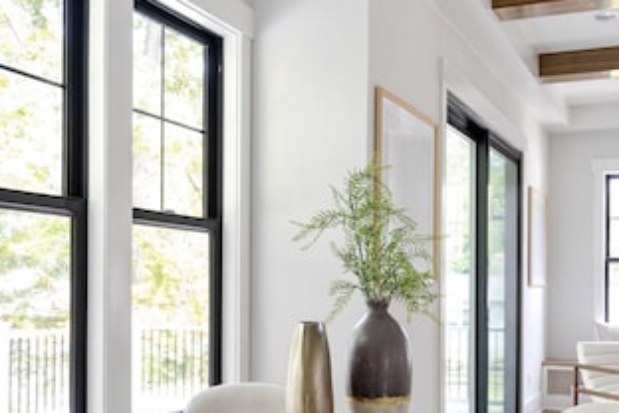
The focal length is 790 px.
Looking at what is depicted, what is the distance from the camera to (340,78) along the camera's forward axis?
3380 mm

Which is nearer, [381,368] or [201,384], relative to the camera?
[381,368]

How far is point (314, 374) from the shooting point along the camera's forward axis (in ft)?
5.57

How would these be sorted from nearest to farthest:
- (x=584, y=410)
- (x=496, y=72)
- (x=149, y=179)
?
(x=584, y=410)
(x=149, y=179)
(x=496, y=72)

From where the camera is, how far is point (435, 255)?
3.89m

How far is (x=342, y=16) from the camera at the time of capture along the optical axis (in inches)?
134

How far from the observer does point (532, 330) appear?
6868 mm

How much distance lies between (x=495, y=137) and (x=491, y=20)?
1.12 metres

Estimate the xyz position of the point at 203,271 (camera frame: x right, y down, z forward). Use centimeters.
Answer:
(-44, 28, 336)

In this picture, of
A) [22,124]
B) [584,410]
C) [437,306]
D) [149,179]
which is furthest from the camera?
[437,306]

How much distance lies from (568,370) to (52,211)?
5.96 meters

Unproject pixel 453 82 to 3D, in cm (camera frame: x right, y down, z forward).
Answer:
(81, -68, 444)

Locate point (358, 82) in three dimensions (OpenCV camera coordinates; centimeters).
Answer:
(21, -51, 333)

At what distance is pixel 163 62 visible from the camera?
3.21 meters

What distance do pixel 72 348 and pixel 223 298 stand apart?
858 millimetres

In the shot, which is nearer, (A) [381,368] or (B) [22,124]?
(A) [381,368]

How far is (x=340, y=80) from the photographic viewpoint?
11.1ft

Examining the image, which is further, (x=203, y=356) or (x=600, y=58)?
(x=600, y=58)

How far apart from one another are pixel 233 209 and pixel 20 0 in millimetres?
1195

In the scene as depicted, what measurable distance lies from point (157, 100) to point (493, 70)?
2.85 m

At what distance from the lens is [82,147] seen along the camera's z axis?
2736 millimetres

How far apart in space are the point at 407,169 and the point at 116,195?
4.89 feet

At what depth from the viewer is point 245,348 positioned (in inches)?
134
